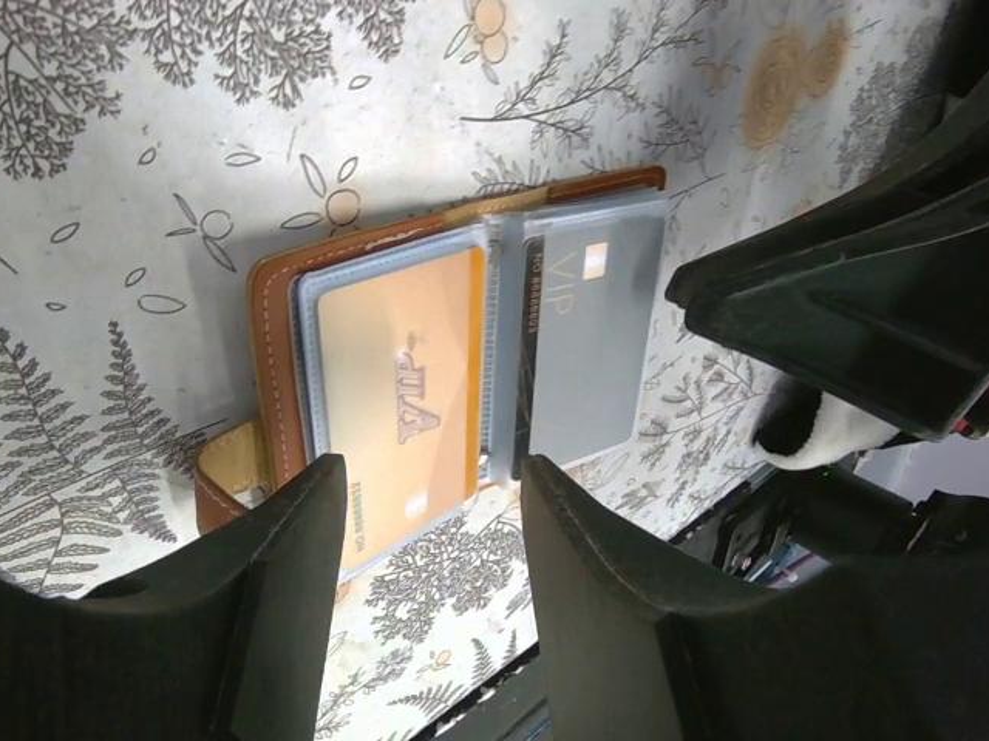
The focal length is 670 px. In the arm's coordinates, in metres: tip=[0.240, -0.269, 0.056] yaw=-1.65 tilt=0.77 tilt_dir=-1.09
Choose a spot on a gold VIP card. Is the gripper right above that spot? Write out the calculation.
Gold VIP card: at (402, 317)
Spot straight below the gripper: (359, 405)
Error right in the image ≈ 0.015 m
Error up in the image ≈ 0.021 m
Image right, in the arm's axes = (cos(yaw), sin(yaw)) = (cos(-1.65), sin(-1.65)) = (-0.079, -0.997)
Image up, in the arm's axes = (-sin(yaw), cos(yaw)) = (0.997, -0.079)
Move = error right · image right + error up · image up = 0.015 · (-0.079, -0.997) + 0.021 · (0.997, -0.079) = (0.020, -0.017) m
New position = tip + move = (0.240, -0.269) + (0.020, -0.017) = (0.260, -0.286) m
Length of the move = √(0.020² + (-0.017)²) = 0.026 m
Lined up (within 0.02 m)? 0.026 ≥ 0.02, so no
